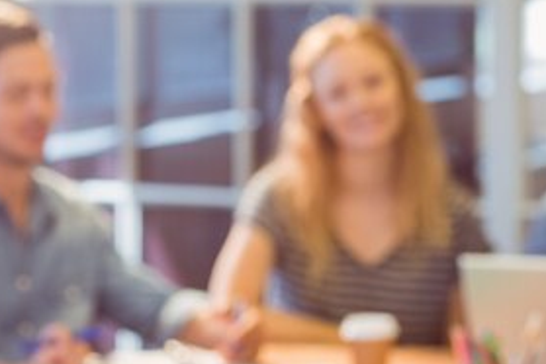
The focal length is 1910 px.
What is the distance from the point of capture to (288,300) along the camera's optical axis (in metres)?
4.17

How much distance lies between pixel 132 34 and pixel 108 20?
3.4 inches

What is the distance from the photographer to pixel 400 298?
4.06m

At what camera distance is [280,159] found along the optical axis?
13.9 ft

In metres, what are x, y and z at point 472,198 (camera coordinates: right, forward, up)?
(0.46, 4.44, -0.04)

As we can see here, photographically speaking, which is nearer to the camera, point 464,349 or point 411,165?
point 464,349

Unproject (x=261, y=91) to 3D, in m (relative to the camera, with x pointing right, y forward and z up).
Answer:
(-0.03, 5.07, 0.24)

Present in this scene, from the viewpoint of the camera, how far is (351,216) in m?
4.15

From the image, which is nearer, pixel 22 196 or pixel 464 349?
pixel 464 349

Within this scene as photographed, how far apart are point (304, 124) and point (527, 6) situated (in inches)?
31.5

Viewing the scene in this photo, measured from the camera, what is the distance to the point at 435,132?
425 cm

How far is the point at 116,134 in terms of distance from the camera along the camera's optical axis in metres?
5.31

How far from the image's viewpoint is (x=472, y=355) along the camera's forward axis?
2850 mm

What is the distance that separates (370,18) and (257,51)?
14.3 inches

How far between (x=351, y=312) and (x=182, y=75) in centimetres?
129

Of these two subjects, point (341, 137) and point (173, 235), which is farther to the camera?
point (173, 235)

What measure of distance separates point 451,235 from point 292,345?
483 mm

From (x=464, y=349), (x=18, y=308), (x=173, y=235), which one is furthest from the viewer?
(x=173, y=235)

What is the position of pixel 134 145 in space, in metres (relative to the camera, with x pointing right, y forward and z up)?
(-0.38, 5.28, 0.10)

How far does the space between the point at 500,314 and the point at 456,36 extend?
1.74 metres

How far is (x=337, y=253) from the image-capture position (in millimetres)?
4091

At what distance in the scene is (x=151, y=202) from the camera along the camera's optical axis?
526cm

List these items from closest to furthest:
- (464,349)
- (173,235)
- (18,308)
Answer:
(464,349) < (18,308) < (173,235)
